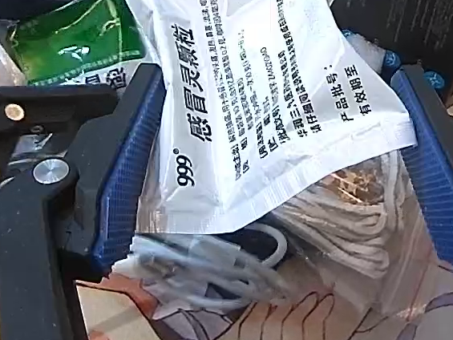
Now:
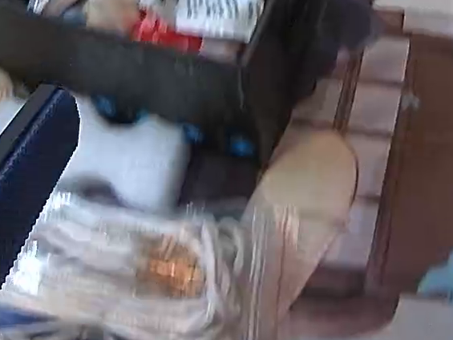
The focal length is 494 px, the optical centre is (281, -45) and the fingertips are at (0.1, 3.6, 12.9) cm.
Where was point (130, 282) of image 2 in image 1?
[315, 177]
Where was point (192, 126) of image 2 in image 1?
[391, 53]
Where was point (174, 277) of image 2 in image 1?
[359, 180]
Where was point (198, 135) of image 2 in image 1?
[396, 61]
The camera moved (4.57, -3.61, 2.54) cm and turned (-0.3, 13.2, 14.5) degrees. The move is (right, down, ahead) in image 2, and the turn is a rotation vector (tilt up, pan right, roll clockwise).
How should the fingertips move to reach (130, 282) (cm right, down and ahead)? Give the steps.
Match in image 1: (315, 177)
Lens distortion: too large to triangulate
Estimated depth ≈ 13.9 cm
Right of the camera ≈ -5.3 cm
Down from the camera ≈ 11.4 cm
From the fingertips = (right, down, depth) − fingertips = (-5.3, 11.4, 13.9) − (0.1, 3.6, 12.9) = (-5.4, 7.8, 1.0) cm
Between the fingers? no
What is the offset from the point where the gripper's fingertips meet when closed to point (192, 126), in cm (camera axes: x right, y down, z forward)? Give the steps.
Match in image 1: (391, 53)
Lens distortion: too large to triangulate
Estimated depth ≈ 18.5 cm
Right of the camera ≈ -3.5 cm
Down from the camera ≈ 6.8 cm
From the fingertips = (right, down, depth) − fingertips = (-3.5, 6.8, 18.5) − (0.1, 3.6, 12.9) = (-3.6, 3.2, 5.6) cm
Between the fingers? no
